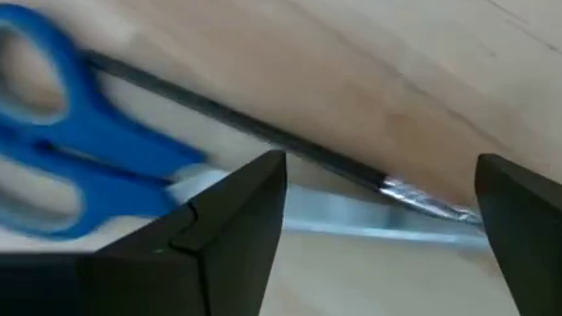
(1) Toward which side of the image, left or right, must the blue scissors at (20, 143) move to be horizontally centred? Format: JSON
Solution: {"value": "right"}
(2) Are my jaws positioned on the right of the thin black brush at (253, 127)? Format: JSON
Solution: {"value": true}
